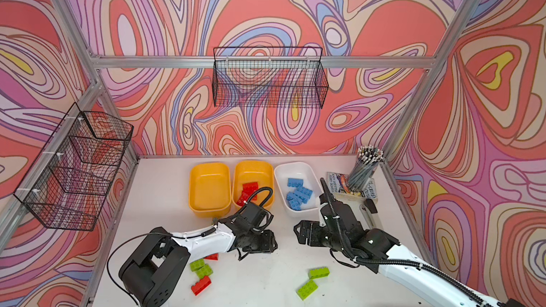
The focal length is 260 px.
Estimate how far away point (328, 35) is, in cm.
89.8
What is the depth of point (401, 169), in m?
1.172
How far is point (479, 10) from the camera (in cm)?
79.1
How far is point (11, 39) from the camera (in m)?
0.633
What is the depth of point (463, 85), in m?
0.833
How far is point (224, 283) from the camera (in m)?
0.869
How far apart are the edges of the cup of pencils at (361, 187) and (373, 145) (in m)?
0.173
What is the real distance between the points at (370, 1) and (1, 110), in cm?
105.3
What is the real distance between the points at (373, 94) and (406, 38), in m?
0.214
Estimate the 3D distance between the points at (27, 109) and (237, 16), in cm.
65.7
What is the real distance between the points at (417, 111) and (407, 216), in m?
0.427
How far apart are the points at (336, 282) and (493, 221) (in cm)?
46.3
